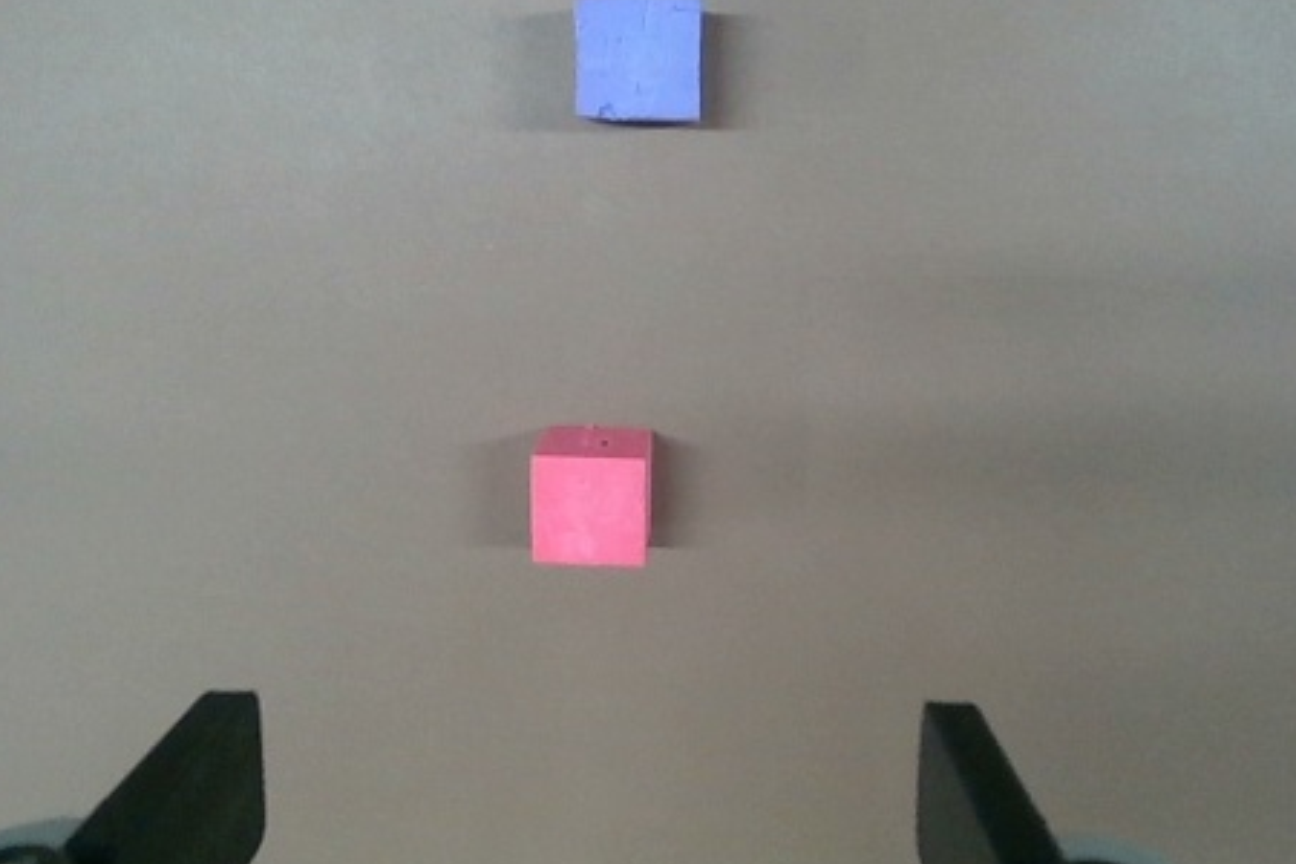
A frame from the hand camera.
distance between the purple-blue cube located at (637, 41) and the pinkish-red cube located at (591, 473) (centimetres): 21.7
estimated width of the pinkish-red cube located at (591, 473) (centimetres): 6.1
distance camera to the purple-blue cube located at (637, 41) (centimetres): 53.6
